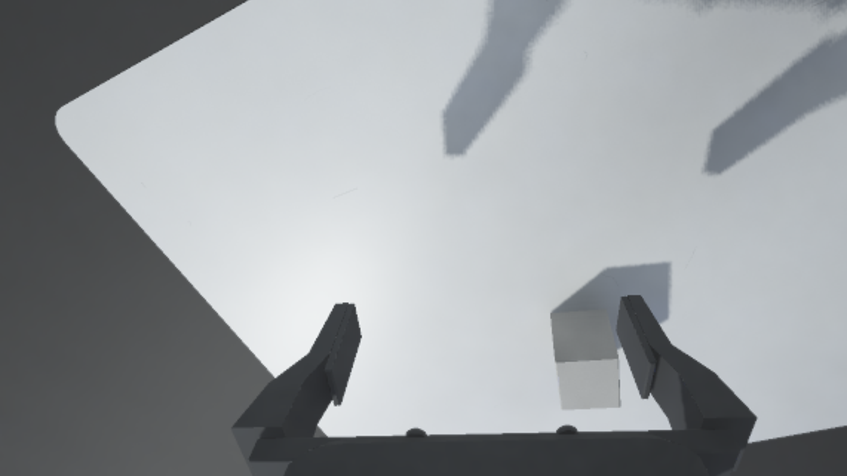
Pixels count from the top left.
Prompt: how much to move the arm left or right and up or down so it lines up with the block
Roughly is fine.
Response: right: 40 mm, down: 35 mm

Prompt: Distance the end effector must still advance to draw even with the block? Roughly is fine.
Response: approx. 13 mm

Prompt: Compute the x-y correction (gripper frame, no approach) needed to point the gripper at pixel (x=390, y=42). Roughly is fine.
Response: left: 34 mm, up: 82 mm

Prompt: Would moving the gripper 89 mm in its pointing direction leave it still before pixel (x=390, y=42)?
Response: no

